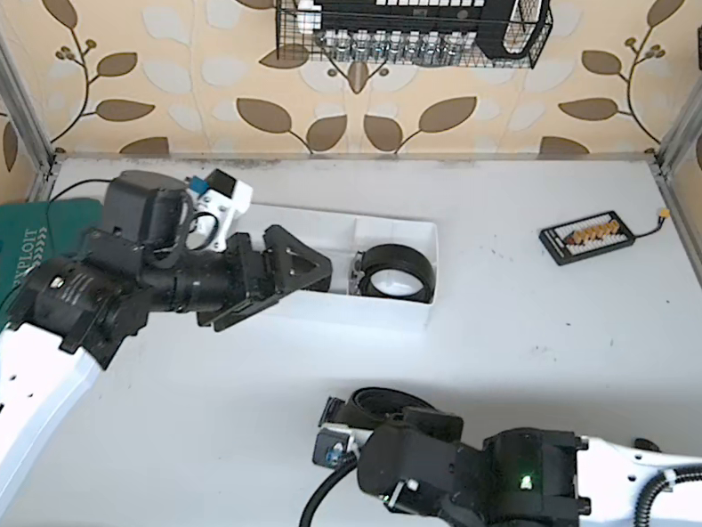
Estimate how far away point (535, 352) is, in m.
0.979
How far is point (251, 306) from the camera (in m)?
0.593
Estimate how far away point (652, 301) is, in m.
1.029
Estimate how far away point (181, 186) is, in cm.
54.2
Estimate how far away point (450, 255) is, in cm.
110.6
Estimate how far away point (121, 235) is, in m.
0.524
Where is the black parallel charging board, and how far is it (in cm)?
(593, 236), 109.1 cm
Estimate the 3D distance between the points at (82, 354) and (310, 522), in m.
0.248
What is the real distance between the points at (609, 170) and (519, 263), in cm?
29.7
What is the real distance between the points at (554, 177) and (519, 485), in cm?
80.6
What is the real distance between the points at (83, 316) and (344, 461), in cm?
27.5
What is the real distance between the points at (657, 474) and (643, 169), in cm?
88.4
